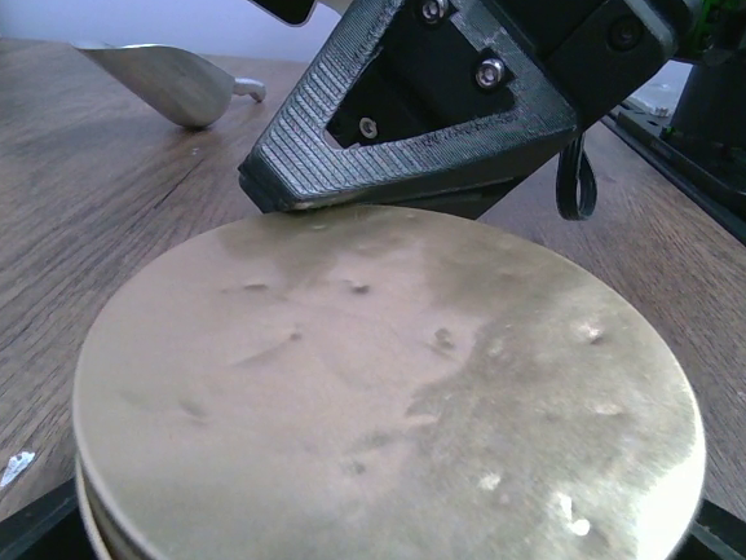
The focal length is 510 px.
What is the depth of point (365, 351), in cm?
7.0
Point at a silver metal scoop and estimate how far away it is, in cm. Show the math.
Pixel: (175, 80)
Edges: (80, 44), (228, 106)
Size in the image = √((228 − 80)² + (106 − 44)²) = 160 px
Real size ≈ 9.7 cm
Distance from the camera = focal length × real size ÷ size in the image = 510 × 9.7 ÷ 160 = 30.9 cm
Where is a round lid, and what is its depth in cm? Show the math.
Pixel: (379, 404)
Edges: (74, 404), (694, 404)
Size in the image = 694 − 74 = 620 px
Real size ≈ 7.8 cm
Distance from the camera = focal length × real size ÷ size in the image = 510 × 7.8 ÷ 620 = 6.4 cm
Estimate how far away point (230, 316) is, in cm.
7.5
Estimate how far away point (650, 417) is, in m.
0.063
